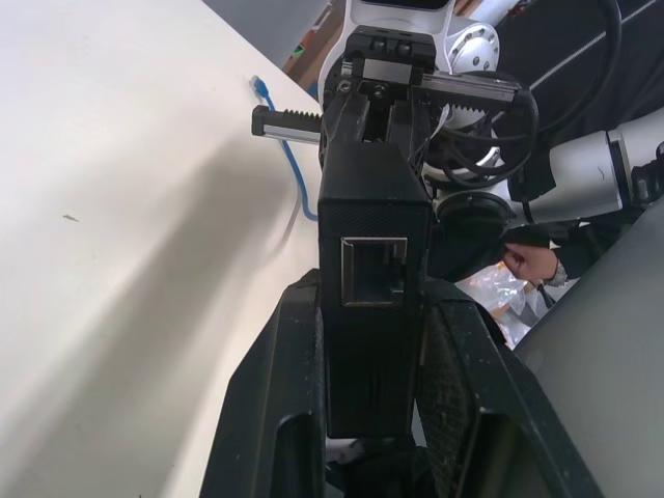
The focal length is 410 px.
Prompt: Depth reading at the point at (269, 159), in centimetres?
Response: 38.8 centimetres

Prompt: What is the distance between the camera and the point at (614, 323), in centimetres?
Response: 24.6 centimetres

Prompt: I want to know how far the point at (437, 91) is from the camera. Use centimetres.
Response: 15.8 centimetres

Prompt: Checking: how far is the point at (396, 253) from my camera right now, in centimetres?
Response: 7.8 centimetres

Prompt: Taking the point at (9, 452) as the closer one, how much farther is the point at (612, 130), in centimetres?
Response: 17.5 centimetres

